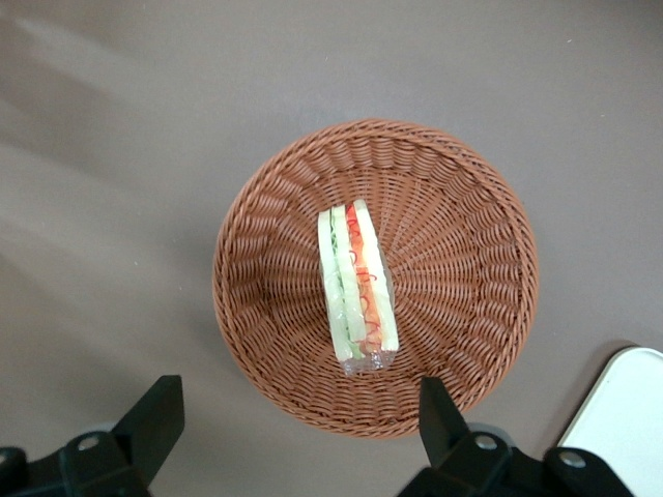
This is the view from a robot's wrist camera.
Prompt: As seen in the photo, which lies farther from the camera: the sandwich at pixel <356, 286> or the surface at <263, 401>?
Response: The surface at <263, 401> sits farther back.

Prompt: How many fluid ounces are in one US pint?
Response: There are 16 US fluid ounces in one US pint.

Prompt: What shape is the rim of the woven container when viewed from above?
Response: Roughly circular

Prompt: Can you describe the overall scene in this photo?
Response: A round brown wicker basket sits on a plain grey surface with a clear-wrapped sandwich inside it. Black gripper parts reach in from the bottom edge, and part of a white object with a rounded corner is visible at the lower right.

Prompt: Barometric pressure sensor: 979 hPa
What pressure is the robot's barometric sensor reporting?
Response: The barometric sensor reports 979 hPa.

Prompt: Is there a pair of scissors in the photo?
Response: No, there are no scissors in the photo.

